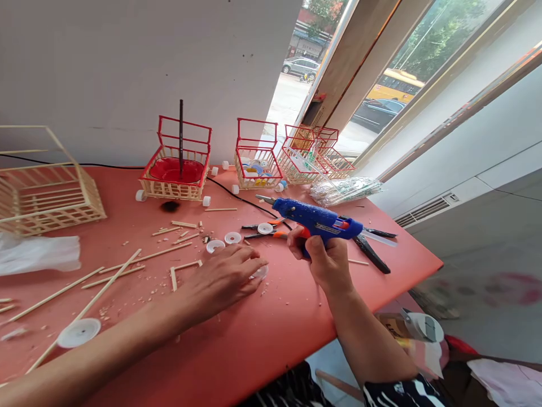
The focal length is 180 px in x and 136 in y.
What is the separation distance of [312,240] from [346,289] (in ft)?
0.36

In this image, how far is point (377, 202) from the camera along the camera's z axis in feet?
2.15

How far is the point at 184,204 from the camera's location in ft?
1.32

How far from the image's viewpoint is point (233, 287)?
0.23 metres

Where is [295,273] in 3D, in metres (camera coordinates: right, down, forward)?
(0.047, 0.174, 0.332)

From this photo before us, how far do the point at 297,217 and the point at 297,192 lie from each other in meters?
0.35

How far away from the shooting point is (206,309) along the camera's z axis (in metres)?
0.21

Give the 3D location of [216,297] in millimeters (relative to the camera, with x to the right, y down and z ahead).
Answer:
(-64, 147, 212)

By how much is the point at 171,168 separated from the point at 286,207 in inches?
12.93

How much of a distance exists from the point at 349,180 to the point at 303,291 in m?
0.41

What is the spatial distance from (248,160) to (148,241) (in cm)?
32.4

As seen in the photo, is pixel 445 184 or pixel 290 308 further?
pixel 445 184

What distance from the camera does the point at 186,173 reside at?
400mm

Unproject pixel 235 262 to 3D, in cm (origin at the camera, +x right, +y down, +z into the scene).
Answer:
(-4.7, 10.6, 24.4)

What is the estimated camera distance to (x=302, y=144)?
673 mm

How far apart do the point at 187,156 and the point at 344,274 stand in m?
0.45

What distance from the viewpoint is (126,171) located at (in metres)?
0.41

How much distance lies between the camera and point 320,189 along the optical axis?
47.2 cm

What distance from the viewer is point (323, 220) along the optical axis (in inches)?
7.41
